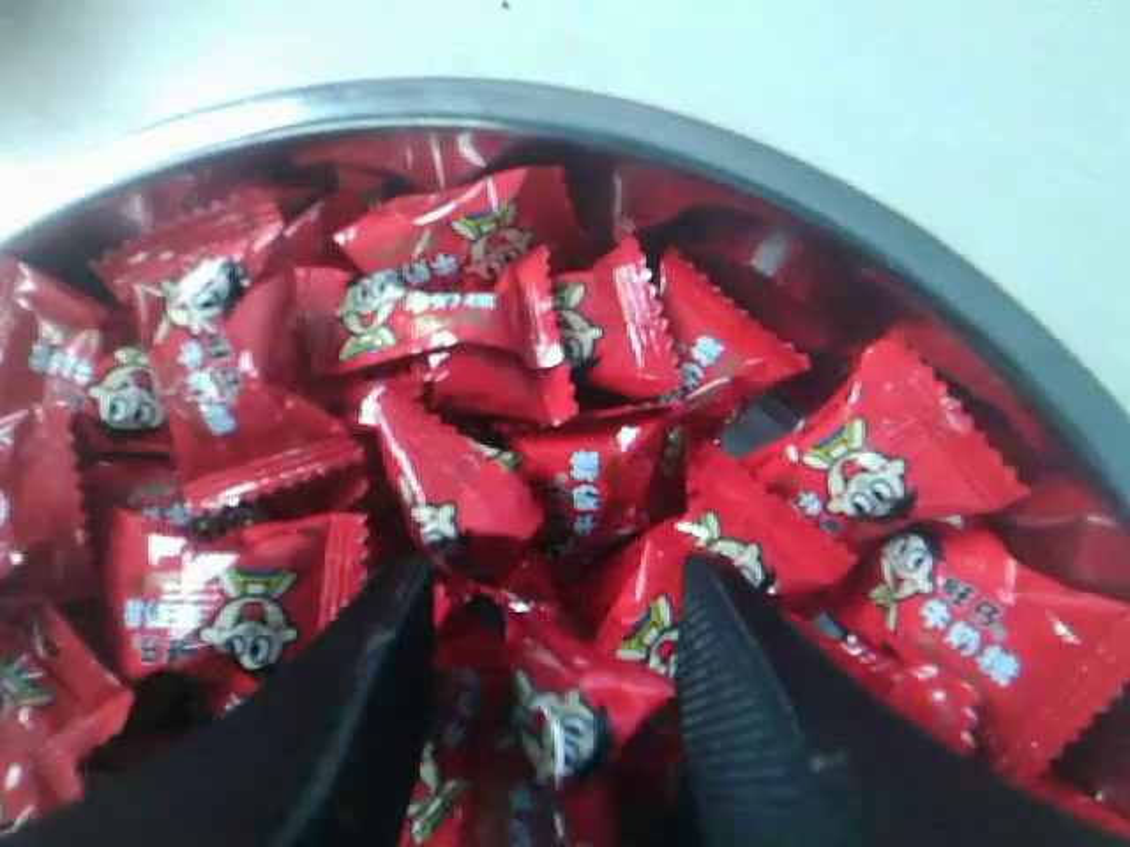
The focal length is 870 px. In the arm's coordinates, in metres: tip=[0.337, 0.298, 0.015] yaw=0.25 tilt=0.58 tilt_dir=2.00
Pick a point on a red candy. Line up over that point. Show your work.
Red candy: pixel (888, 457)
Going straight down, the gripper lands at: (558, 616)
Offset right in the image ≈ 0.047 m
Offset up in the image ≈ 0.023 m
Image right, in the arm's axes = (cos(yaw), sin(yaw)) = (cos(0.25), sin(0.25)) = (0.969, 0.247)
Image up, in the arm's axes = (-sin(yaw), cos(yaw)) = (-0.247, 0.969)
Move = offset right × image right + offset up × image up = 0.047 × (0.969, 0.247) + 0.023 × (-0.247, 0.969) = (0.040, 0.034) m
Goal = tip + move = (0.337, 0.298) + (0.040, 0.034) = (0.377, 0.332) m
Distance to move = √(0.040² + 0.034²) = 0.052 m
Lined up before the move (within 0.02 m)? 0.052 ≥ 0.02, so no
